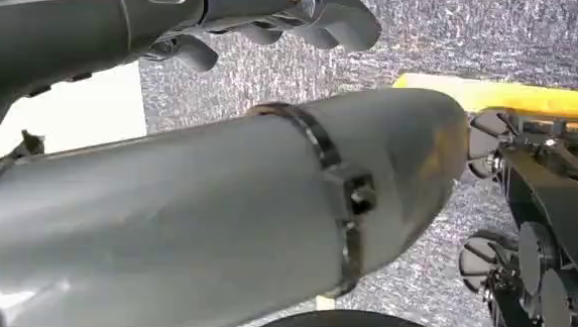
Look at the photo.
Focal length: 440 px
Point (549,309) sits 12.0 inches from the camera.
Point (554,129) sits 20.3 inches from the camera.
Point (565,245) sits 11.9 inches from the camera.
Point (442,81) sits 23.7 inches from the camera.
